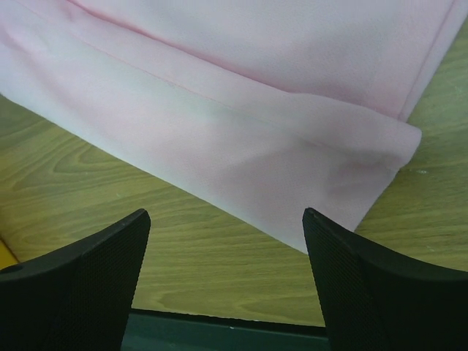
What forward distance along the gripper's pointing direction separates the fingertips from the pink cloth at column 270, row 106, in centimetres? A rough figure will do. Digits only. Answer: 5
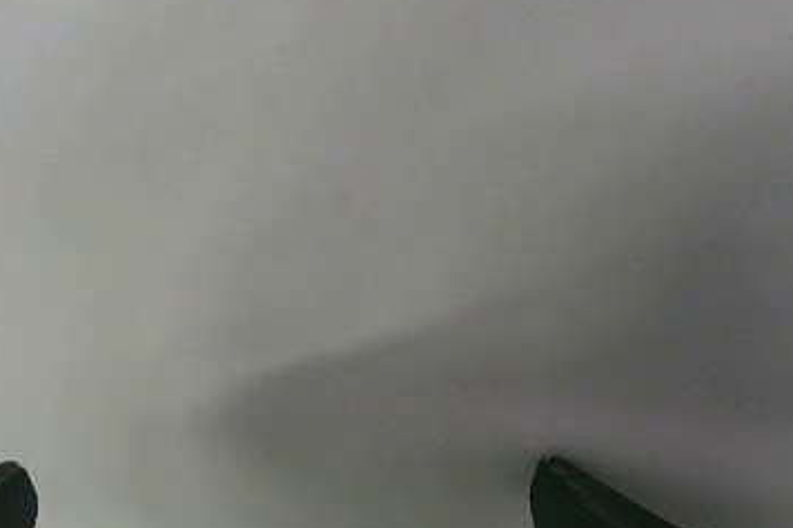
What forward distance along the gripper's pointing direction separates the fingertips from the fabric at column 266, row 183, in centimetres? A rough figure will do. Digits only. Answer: 5
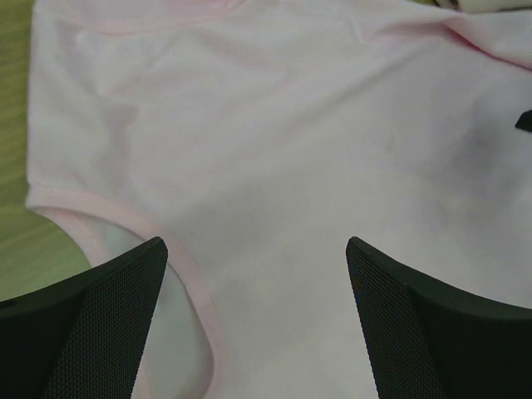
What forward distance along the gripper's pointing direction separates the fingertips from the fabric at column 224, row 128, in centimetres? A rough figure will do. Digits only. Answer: 13
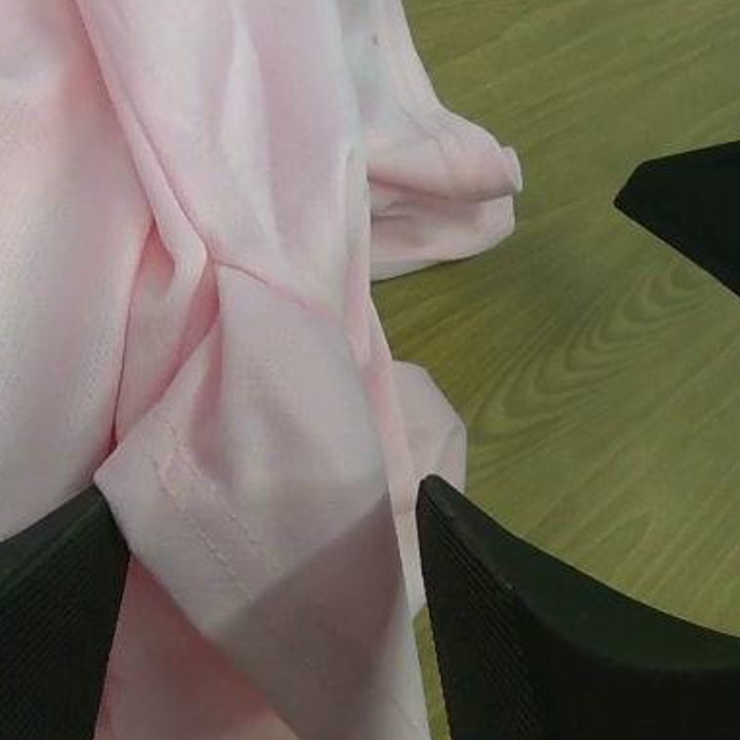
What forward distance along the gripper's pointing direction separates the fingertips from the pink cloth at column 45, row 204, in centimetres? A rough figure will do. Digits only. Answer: 4
